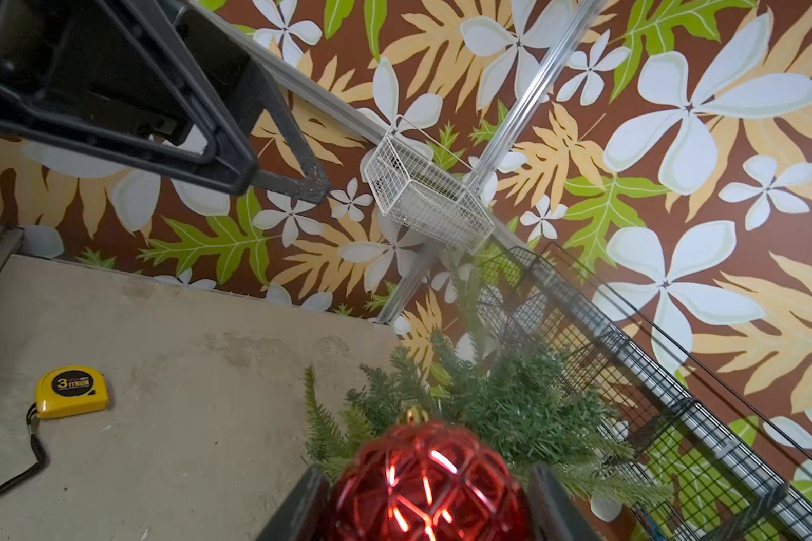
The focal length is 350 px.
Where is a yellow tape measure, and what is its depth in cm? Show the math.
Position in the image: (72, 389)
Edge pixels: (66, 367), (74, 414)
Span in pixels = sqrt((74 - 66)**2 + (414 - 367)**2) = 48 px
Real span ~ 5.5 cm
Distance = focal length * real span / span in pixels = 350 * 5.5 / 48 = 40.1 cm
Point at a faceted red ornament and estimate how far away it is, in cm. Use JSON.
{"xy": [428, 515], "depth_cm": 7.2}
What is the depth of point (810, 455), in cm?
37.0
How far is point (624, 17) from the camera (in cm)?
67.7
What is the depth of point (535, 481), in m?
0.082
